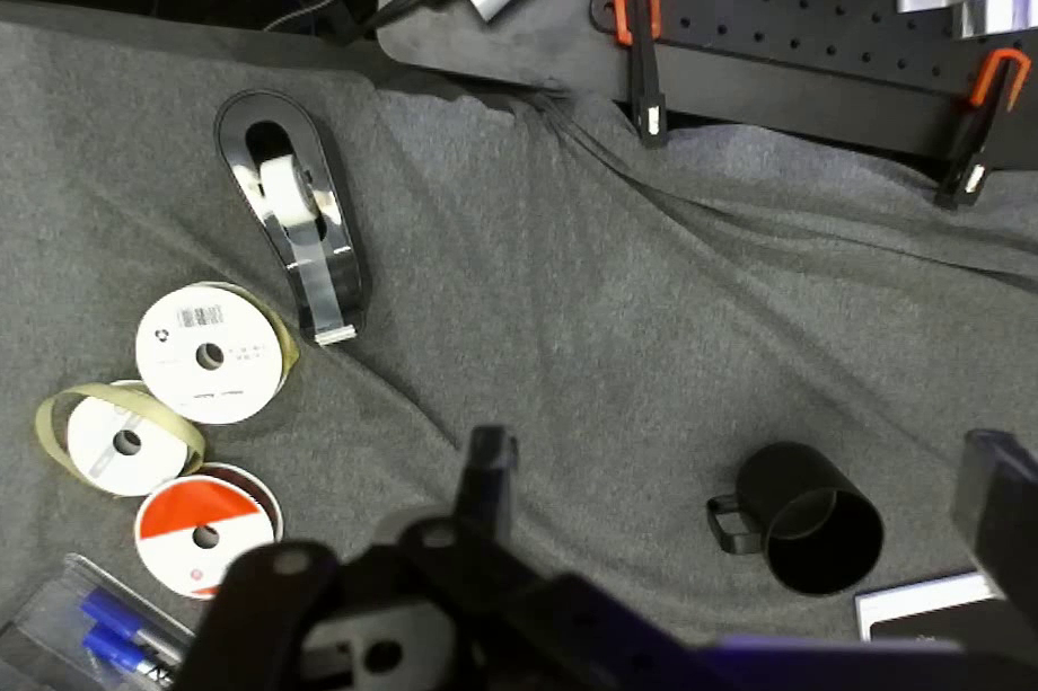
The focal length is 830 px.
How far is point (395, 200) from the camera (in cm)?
58.0
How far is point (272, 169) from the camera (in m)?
0.515
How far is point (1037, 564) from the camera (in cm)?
13.4
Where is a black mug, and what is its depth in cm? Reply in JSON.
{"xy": [786, 492], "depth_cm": 58.0}
